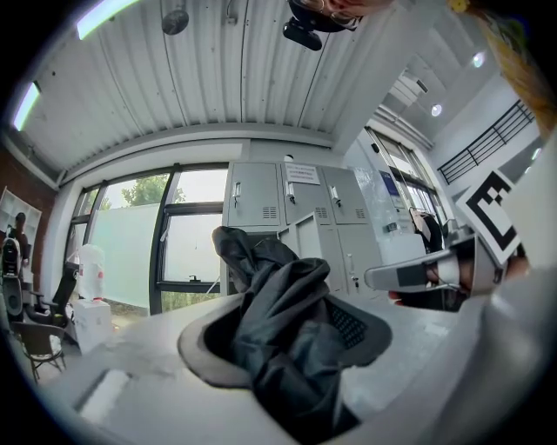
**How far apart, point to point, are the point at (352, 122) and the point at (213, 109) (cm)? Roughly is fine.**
Roughly 157 centimeters in a straight line.

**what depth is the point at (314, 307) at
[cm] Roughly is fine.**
I'd estimate 9 centimeters.

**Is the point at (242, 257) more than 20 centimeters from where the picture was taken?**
no

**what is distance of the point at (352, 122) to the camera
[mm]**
1120 millimeters.

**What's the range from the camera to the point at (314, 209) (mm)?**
Around 709 millimeters.

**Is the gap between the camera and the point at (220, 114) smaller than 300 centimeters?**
yes

